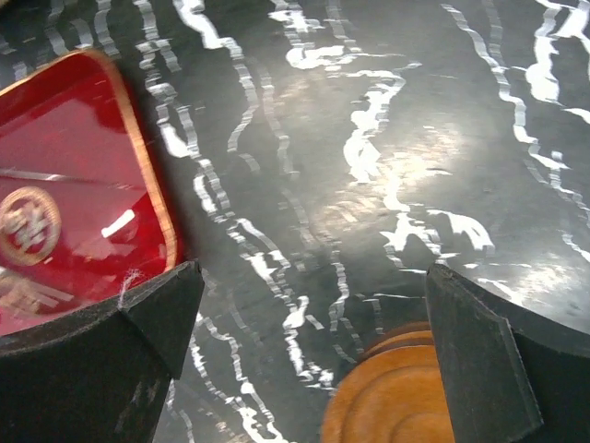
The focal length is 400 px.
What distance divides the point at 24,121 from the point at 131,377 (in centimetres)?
28.2

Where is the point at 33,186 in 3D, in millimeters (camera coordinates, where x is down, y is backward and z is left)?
(-25, -306, 188)

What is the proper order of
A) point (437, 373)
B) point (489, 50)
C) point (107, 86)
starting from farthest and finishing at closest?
point (107, 86), point (489, 50), point (437, 373)

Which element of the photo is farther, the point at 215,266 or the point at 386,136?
the point at 215,266

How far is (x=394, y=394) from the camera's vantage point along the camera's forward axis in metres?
0.197

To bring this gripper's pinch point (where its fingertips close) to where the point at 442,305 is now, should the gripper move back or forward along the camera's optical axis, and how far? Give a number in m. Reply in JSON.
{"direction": "back", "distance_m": 0.026}

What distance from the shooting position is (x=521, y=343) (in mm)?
72

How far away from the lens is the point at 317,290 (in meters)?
0.244

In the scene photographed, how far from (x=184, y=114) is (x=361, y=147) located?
0.395ft

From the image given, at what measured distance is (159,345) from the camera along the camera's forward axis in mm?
116

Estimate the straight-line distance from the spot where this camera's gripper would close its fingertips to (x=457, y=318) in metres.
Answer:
0.058

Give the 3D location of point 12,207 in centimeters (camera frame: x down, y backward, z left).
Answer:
(-1.0, -31.1, 20.7)

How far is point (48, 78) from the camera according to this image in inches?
11.28

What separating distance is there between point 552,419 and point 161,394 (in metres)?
0.100

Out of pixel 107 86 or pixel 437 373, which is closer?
pixel 437 373

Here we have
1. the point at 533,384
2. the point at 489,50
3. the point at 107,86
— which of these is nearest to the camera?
the point at 533,384

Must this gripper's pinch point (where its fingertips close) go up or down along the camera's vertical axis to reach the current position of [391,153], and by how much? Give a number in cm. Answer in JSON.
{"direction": "up", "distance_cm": 5.9}

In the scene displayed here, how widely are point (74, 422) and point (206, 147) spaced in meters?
0.207

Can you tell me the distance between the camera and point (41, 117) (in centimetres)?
30.4

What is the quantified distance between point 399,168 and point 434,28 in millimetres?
83

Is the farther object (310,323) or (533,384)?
(310,323)

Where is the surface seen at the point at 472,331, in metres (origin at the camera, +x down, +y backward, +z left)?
(0.028, -0.097, -0.045)

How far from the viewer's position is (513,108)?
8.29 inches

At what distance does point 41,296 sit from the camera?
303 millimetres

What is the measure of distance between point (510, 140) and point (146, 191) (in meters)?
0.230

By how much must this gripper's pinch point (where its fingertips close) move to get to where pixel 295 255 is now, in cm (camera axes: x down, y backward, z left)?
(0.2, -9.9, 0.5)

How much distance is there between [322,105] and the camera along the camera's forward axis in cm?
24.4
